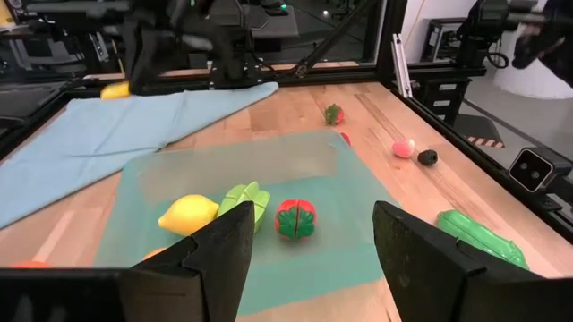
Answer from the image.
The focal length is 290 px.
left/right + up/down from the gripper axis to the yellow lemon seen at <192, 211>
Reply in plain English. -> Shift 111 mm left and 92 mm down.
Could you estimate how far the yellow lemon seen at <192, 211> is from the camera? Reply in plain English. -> Depth: 298 mm.
